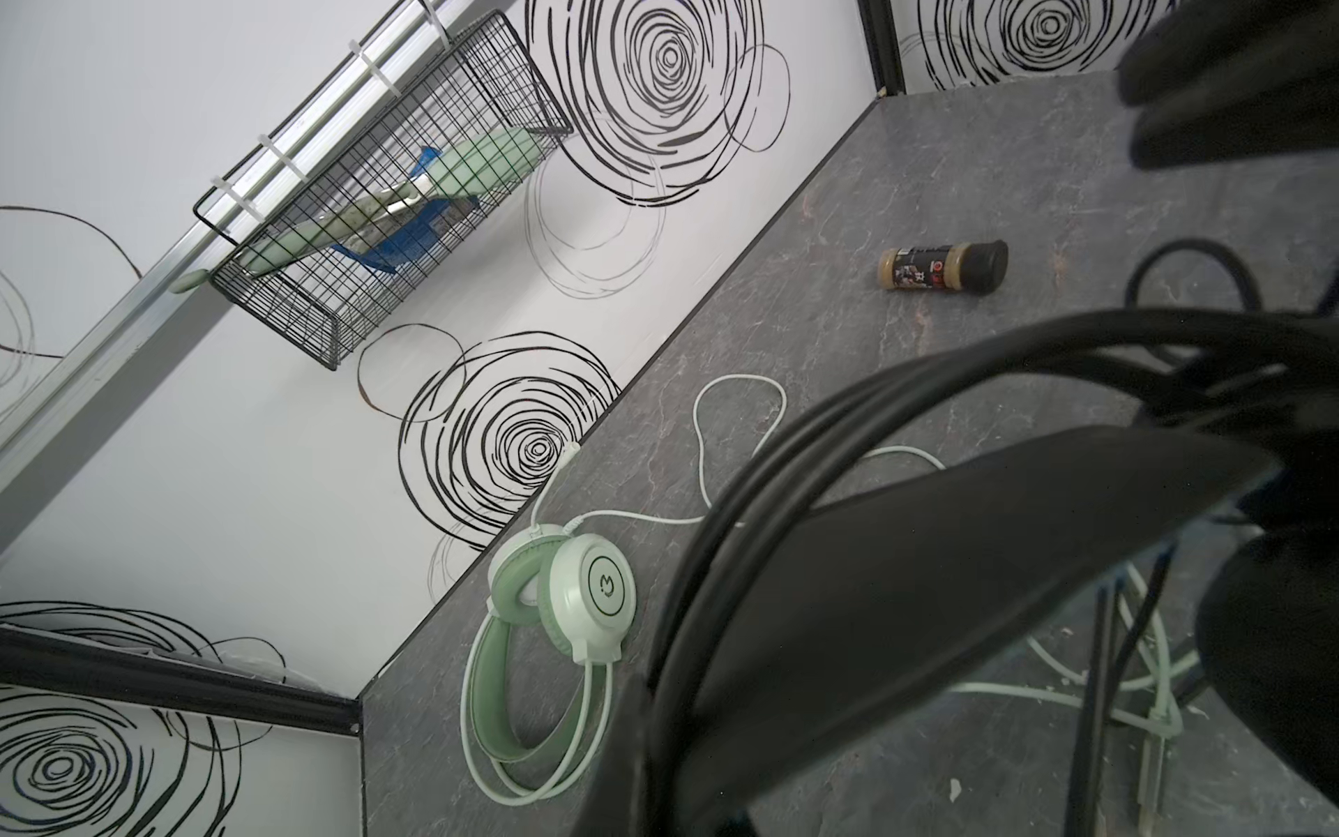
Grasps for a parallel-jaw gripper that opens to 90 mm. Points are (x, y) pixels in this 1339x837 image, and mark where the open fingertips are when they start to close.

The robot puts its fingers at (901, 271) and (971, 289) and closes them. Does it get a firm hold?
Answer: No

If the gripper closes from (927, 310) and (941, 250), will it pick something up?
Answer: Yes

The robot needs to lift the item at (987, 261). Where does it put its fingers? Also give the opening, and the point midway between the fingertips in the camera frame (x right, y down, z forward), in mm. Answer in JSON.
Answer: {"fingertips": [[955, 301], [1020, 261]], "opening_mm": 60, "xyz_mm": [300, -125, 433]}

